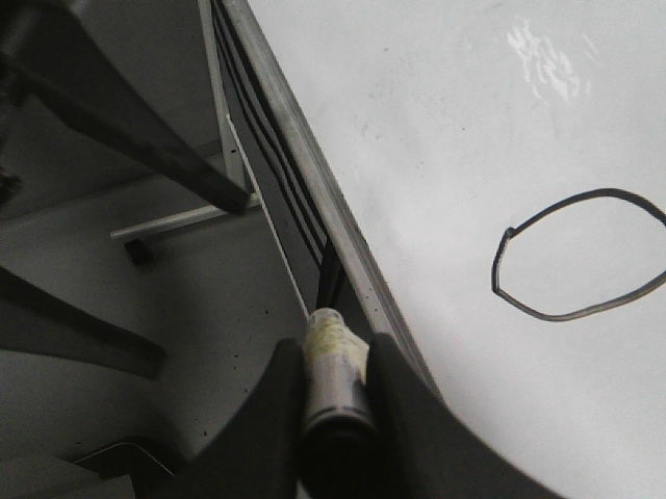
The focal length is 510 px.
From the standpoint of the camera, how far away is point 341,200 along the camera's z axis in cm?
30.7

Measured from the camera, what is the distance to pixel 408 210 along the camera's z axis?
0.27m

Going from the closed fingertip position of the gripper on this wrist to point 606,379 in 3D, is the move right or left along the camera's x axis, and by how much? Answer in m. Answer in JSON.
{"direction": "right", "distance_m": 0.106}

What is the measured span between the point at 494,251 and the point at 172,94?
0.97m

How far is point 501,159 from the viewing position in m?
0.24

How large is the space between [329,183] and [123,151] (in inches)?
6.71

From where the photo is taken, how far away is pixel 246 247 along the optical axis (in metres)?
1.28

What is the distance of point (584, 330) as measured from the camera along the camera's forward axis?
8.28 inches

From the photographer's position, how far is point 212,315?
120.6cm

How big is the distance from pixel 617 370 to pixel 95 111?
8.01 inches

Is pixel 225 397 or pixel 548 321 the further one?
pixel 225 397

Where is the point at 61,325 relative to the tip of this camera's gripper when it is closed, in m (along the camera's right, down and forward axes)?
(-0.070, -0.010, 0.012)

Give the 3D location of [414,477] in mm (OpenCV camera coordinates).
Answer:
(10, 30, 64)

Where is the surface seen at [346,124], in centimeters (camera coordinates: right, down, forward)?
(0.5, -6.9, 30.8)

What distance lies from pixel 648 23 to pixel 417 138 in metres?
0.11

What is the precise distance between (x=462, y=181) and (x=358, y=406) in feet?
0.60

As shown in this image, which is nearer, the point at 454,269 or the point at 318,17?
the point at 454,269

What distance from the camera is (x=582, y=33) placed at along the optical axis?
218 millimetres

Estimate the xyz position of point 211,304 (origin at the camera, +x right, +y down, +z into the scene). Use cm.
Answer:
(-30.0, 15.6, 121.9)

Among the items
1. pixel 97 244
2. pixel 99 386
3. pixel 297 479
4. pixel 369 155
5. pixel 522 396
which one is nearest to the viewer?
pixel 297 479

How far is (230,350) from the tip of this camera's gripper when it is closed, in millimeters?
1105

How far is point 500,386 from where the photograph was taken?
233mm

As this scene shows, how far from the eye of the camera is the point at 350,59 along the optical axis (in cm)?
30.8

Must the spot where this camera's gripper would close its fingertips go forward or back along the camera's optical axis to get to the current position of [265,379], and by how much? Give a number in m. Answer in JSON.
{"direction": "back", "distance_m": 0.025}

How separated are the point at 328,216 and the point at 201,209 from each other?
984 millimetres

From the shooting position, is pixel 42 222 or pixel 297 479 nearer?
pixel 297 479

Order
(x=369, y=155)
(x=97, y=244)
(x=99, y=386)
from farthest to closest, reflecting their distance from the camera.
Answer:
(x=97, y=244) > (x=99, y=386) > (x=369, y=155)
